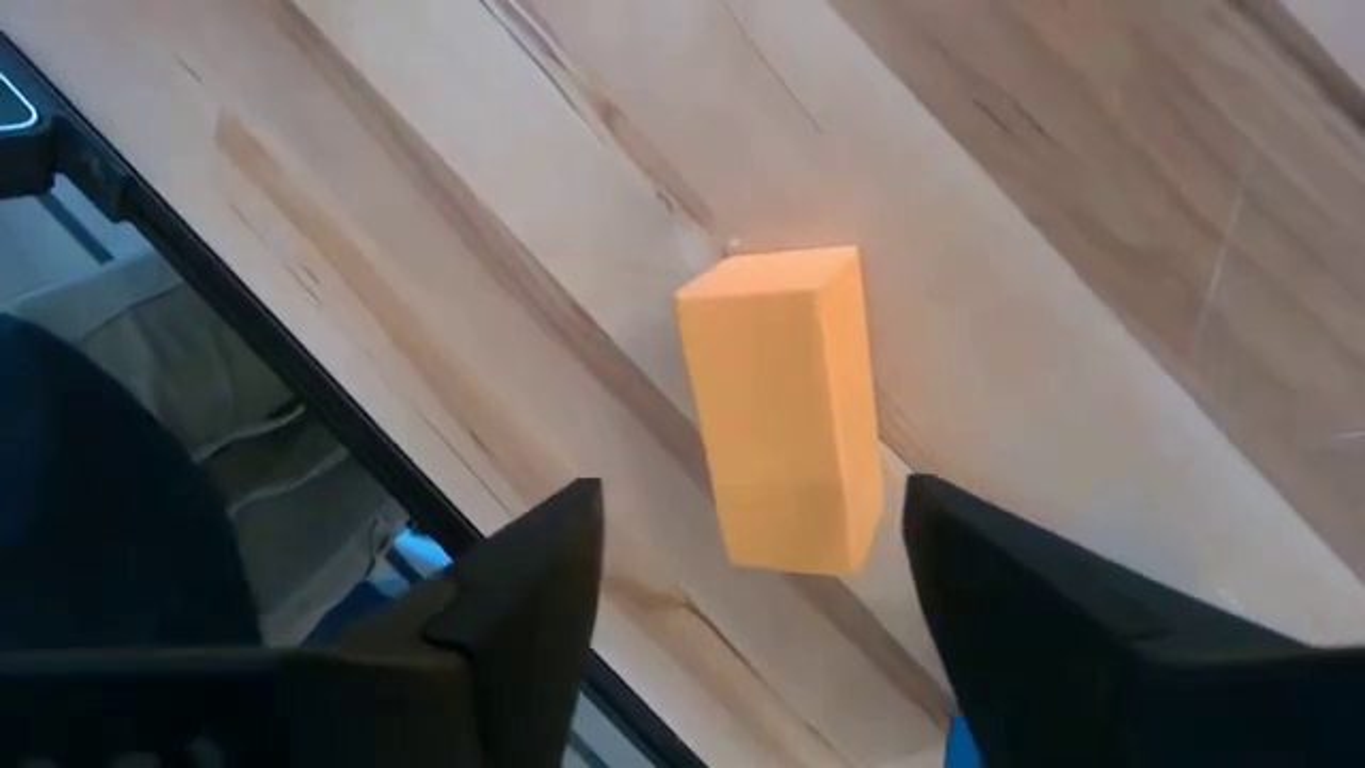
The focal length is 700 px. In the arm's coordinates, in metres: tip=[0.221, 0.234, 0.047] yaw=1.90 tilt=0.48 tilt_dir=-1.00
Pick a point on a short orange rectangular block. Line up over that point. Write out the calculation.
Short orange rectangular block: pixel (788, 406)
Going straight down, the gripper lands at: (812, 433)
Offset right in the image ≈ -0.005 m
Offset up in the image ≈ 0.005 m
Image right, in the arm's axes = (cos(yaw), sin(yaw)) = (cos(1.90), sin(1.90)) = (-0.323, 0.946)
Image up, in the arm's axes = (-sin(yaw), cos(yaw)) = (-0.946, -0.323)
Move = offset right · image right + offset up · image up = -0.005 · (-0.323, 0.946) + 0.005 · (-0.946, -0.323) = (-0.003, -0.006) m
New position = tip + move = (0.221, 0.234) + (-0.003, -0.006) = (0.218, 0.228) m
Distance to move = √((-0.003)² + (-0.006)²) = 0.007 m
Lined up to begin with (within 0.02 m)? 0.007 < 0.02, so yes
